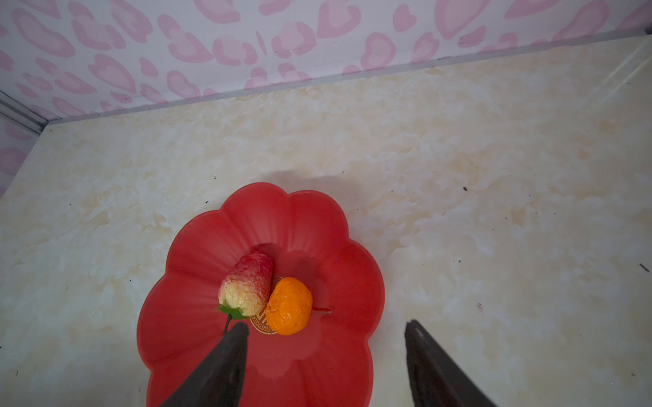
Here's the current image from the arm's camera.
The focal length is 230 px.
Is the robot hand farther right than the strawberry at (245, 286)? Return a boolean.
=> True
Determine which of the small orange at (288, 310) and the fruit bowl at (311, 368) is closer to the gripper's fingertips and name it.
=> The small orange
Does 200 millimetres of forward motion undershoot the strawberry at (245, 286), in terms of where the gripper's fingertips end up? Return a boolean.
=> False
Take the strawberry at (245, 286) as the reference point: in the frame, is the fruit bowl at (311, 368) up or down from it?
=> Down
